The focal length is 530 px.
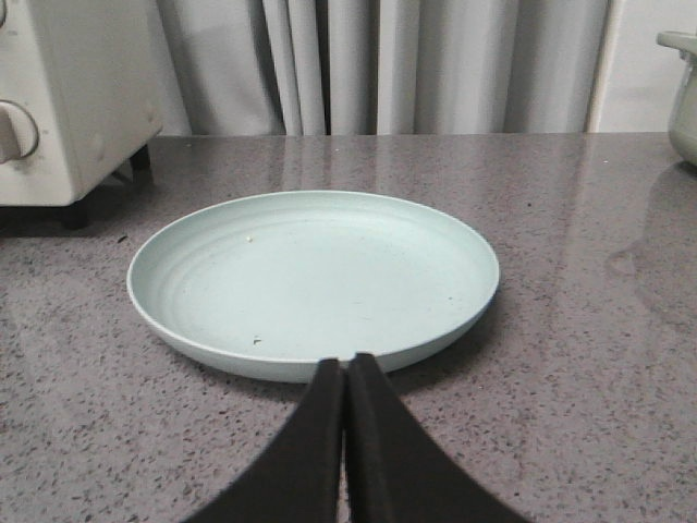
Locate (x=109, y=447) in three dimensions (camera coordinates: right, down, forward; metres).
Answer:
(-0.094, 0.076, 0.208)

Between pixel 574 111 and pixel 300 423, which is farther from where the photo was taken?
pixel 574 111

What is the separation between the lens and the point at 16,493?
188mm

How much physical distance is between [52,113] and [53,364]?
0.537ft

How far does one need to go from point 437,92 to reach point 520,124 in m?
0.124

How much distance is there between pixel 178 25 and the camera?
62.3 cm

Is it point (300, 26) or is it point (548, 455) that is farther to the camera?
point (300, 26)

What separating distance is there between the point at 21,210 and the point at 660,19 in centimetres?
71.6

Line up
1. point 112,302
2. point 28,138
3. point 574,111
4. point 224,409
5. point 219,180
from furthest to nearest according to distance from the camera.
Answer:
point 574,111 → point 219,180 → point 28,138 → point 112,302 → point 224,409

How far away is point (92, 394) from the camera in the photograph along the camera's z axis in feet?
0.767

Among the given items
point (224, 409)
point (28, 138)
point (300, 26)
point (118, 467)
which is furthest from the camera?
point (300, 26)

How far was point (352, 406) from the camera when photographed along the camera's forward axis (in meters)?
0.091

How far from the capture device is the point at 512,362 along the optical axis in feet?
0.841

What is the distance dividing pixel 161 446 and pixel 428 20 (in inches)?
22.54

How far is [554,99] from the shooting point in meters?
0.688

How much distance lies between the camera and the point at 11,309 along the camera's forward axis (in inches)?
11.57

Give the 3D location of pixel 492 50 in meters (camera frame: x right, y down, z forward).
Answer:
(0.168, -0.240, 0.645)

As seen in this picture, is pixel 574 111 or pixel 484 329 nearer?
pixel 484 329

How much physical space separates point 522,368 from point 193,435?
0.490 feet

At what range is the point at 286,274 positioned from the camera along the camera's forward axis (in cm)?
32.4

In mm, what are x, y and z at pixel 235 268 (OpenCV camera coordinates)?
(-72, 11, 330)

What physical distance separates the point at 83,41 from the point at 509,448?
1.190 ft

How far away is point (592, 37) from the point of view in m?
0.654
